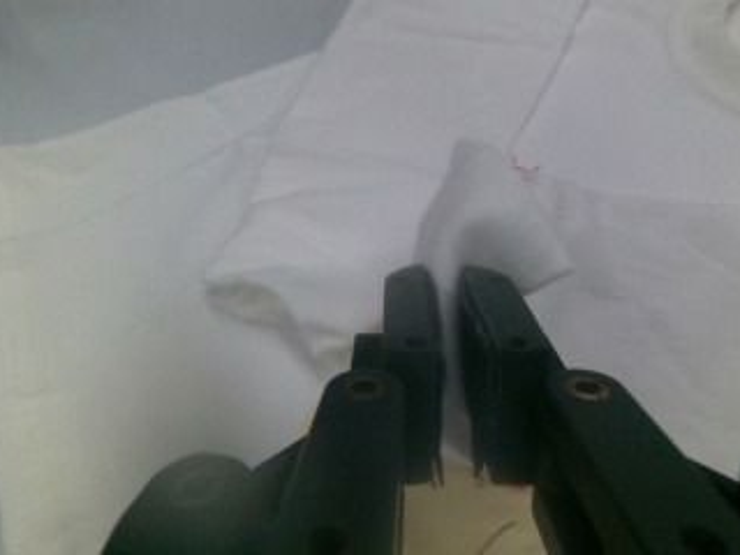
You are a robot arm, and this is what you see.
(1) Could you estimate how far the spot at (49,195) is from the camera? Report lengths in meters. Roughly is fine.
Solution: approximately 0.21 m
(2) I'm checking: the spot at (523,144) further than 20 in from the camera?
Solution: no
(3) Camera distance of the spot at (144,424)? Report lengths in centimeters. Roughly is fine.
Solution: approximately 16 cm
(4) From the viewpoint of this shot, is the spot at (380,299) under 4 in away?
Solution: no
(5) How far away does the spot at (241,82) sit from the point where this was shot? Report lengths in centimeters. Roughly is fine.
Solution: approximately 24 cm
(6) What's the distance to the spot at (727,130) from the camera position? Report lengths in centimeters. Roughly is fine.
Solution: approximately 20 cm
